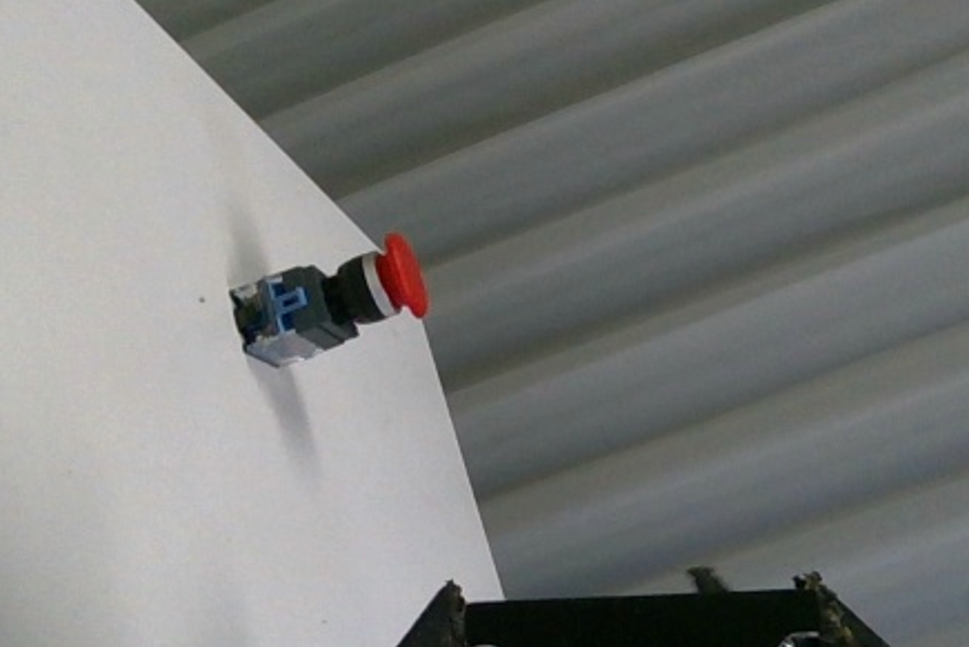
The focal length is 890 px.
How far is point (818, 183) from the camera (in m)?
0.865
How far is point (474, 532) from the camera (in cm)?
82.1
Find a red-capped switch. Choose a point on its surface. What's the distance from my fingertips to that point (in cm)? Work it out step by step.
Where the fingertips would meet: at (622, 622), depth ≈ 10.2 cm
Red-capped switch: at (301, 312), depth ≈ 35.1 cm
Ahead = object depth − fingertip depth = 35.1 − 10.2 = 24.9 cm
Right of the fingertips ≈ -10.5 cm
Down from the fingertips ≈ -7.0 cm
Total distance = √(ahead² + right² + down²) = √(24.9² + (-10.5)² + (-7.0)²) = 27.9 cm
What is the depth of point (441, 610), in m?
0.088
